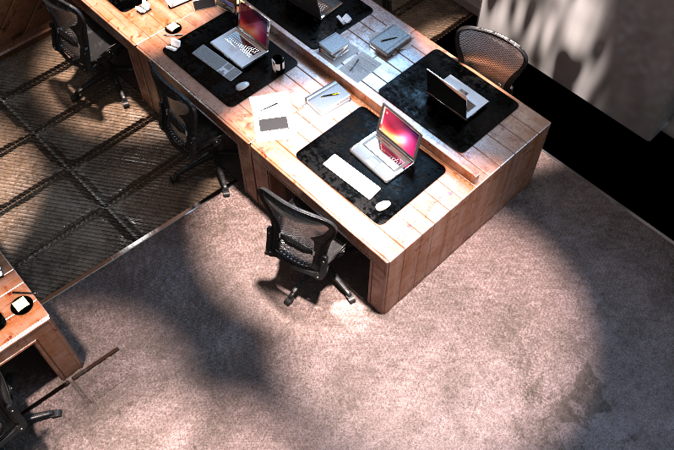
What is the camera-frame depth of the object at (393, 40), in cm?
593.8
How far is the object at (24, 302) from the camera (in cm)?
452.6
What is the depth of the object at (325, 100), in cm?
552.1
